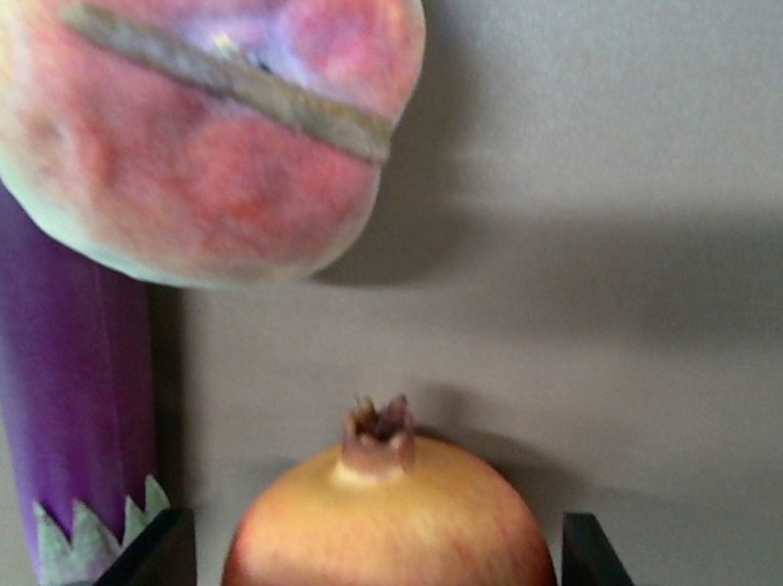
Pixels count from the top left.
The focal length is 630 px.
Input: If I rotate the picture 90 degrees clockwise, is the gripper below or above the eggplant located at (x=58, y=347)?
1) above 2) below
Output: 2
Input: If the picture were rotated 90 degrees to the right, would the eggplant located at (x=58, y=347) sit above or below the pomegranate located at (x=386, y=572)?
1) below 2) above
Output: 2
